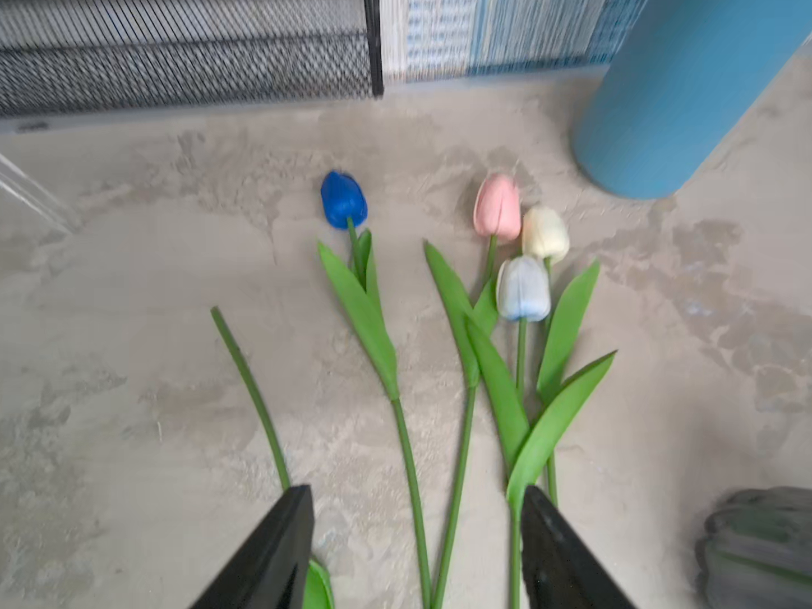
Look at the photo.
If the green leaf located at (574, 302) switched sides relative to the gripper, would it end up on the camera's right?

no

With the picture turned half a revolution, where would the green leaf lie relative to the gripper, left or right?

left

